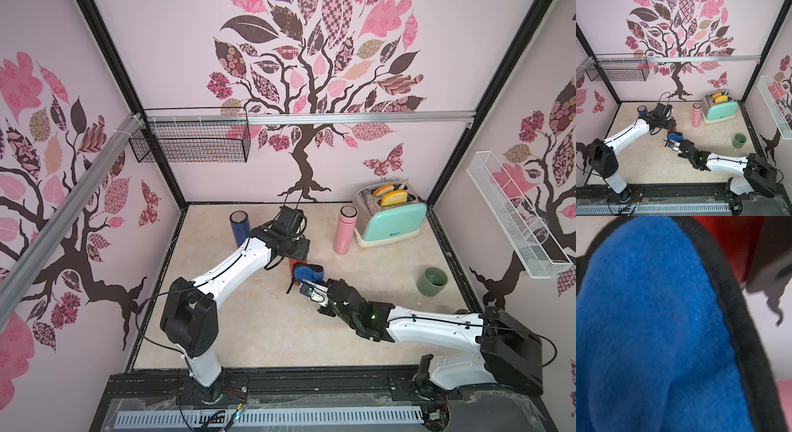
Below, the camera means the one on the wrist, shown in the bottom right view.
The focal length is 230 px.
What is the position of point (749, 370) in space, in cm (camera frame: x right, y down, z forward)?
(2.0, 1.4, 8.6)

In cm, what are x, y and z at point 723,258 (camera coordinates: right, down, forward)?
(1.3, -2.1, 8.9)

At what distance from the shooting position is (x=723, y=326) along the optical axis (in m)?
0.088

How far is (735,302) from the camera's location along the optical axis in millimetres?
88

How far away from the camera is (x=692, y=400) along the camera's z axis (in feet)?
0.291

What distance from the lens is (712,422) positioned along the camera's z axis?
87 mm

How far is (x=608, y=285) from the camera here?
0.082 metres

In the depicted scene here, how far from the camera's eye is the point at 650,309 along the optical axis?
0.082 m

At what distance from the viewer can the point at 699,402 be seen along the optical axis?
0.289 ft

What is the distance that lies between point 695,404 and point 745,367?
21 mm

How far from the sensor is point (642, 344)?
8.0cm

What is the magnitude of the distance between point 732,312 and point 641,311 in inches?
1.21

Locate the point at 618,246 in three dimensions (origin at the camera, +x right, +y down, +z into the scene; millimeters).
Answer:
(-24, -27, 83)

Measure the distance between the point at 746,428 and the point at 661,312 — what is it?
0.045m

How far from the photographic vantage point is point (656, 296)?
83 mm
